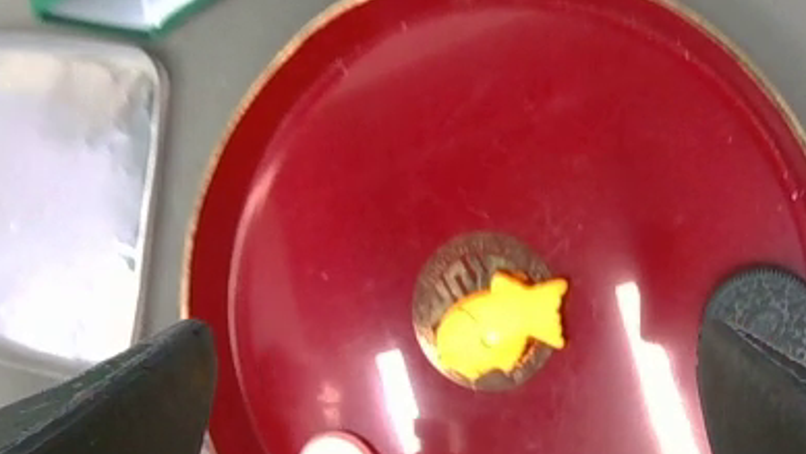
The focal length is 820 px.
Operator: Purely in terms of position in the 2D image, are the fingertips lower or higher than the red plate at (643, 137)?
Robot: Lower
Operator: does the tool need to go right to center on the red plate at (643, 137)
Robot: Yes
